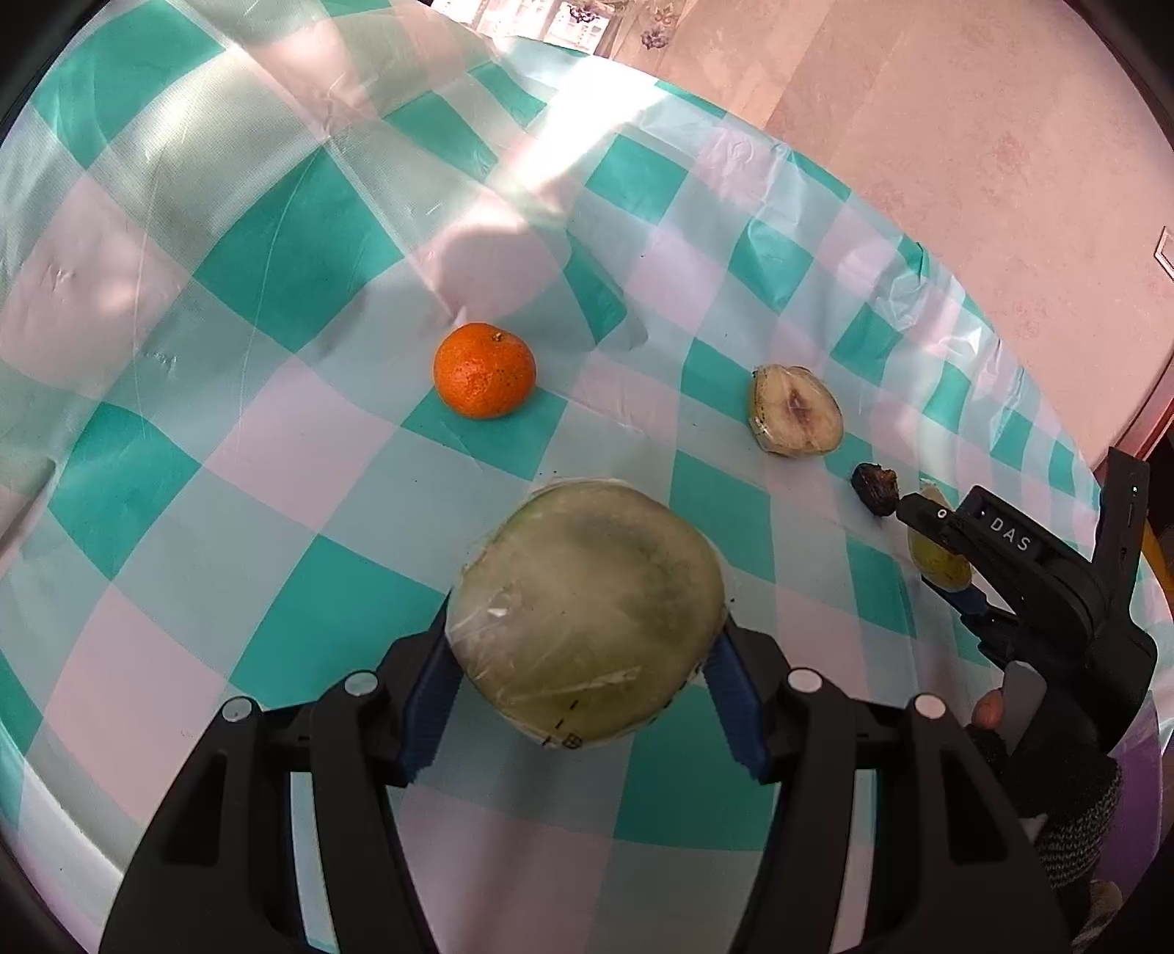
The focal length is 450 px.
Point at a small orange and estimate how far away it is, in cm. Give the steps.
Position in the image: (483, 369)
Edges: (462, 414), (503, 330)
Size in the image = √((503 - 462)² + (414 - 330)²) = 93 px
True size ≈ 3.7 cm
Distance = focal length · true size / size in the image = 450 · 3.7 / 93 = 17.9 cm
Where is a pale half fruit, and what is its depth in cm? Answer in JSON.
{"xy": [593, 604], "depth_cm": 9.1}
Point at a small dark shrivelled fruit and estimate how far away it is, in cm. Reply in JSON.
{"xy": [874, 485], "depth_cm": 25.2}
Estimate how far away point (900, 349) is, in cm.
30.1
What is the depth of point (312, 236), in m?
0.112
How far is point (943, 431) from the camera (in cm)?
31.6
